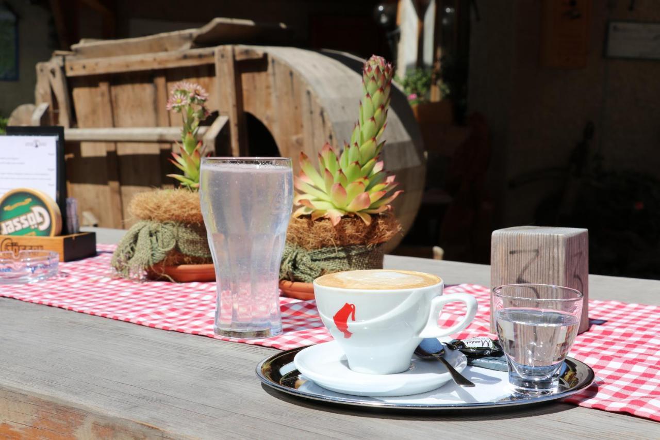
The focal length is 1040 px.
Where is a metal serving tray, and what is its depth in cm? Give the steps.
Position in the image: (431, 400)
Edges: (257, 374), (587, 387)
Size in pixels = √((587 - 257)² + (387 - 374)²) = 330 px
True size ≈ 26.7 cm
Distance = focal length × true size / size in pixels = 1040 × 26.7 / 330 = 84.1 cm
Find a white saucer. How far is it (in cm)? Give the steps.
Position in the image: (367, 385)
Edges: (296, 367), (462, 370)
Size in pixels = √((462 - 296)² + (370 - 367)²) = 166 px
True size ≈ 13.5 cm
Distance = focal length × true size / size in pixels = 1040 × 13.5 / 166 = 84.6 cm
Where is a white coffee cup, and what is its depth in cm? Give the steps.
Position in the image: (384, 315)
Edges: (322, 315), (476, 312)
Size in pixels = √((476 - 322)² + (315 - 312)²) = 154 px
True size ≈ 12.7 cm
Distance = focal length × true size / size in pixels = 1040 × 12.7 / 154 = 85.8 cm
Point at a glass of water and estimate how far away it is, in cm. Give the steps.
Position in the image: (247, 239)
Edges: (245, 157), (248, 337)
Size in pixels = √((248 - 245)² + (337 - 157)²) = 180 px
True size ≈ 18.1 cm
Distance = focal length × true size / size in pixels = 1040 × 18.1 / 180 = 104.6 cm
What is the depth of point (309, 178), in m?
1.218
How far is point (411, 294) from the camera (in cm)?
84.2
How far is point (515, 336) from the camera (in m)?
0.850
